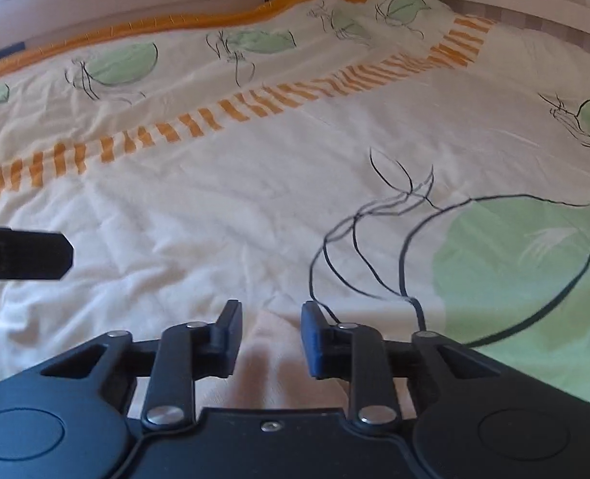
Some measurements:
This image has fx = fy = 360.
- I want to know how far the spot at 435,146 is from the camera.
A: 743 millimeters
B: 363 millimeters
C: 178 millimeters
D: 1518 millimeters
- B
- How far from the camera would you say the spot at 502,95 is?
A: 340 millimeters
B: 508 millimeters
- B
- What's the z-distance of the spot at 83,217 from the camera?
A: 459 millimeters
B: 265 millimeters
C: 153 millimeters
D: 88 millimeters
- B
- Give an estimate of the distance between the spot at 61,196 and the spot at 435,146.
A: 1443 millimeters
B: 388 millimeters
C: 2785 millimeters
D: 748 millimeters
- B
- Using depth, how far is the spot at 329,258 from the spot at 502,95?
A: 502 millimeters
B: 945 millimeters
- A
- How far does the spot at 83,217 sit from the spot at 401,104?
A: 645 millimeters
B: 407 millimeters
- B
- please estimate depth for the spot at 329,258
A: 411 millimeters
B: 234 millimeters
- B
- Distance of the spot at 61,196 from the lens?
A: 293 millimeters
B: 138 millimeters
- A
